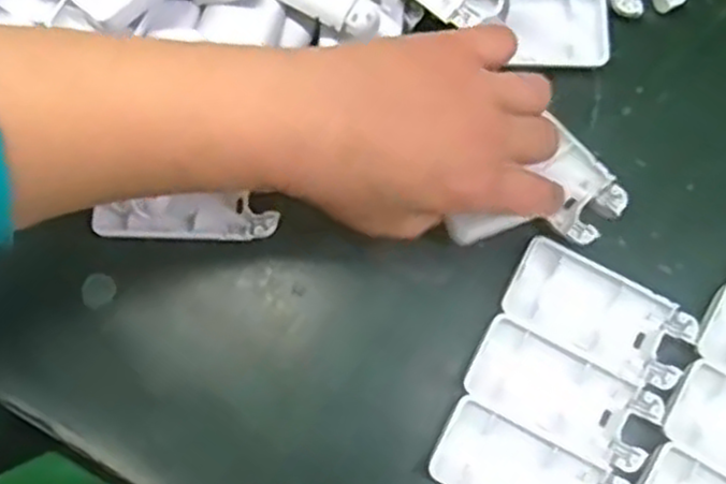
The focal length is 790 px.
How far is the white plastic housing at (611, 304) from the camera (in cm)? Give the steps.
Edges: (507, 286), (680, 375)
Real size ≈ 10.1 cm
Size in pixels = √((680 − 507)² + (375 − 286)²) = 195 px
Depth = focal length × real size / size in pixels = 790 × 10.1 / 195 = 40.9 cm
